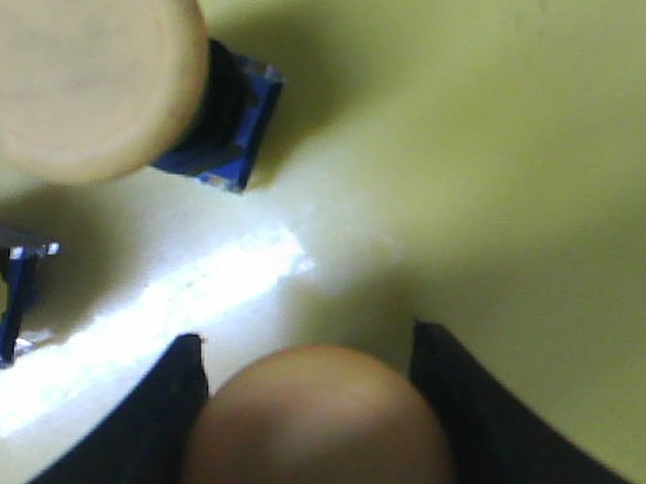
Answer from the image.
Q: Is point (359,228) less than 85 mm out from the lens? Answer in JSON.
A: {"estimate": false}
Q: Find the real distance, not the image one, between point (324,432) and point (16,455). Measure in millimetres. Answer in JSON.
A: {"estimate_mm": 128}
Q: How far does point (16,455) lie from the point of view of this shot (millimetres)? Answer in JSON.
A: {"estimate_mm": 184}
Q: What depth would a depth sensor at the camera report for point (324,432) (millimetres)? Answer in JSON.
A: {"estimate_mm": 90}
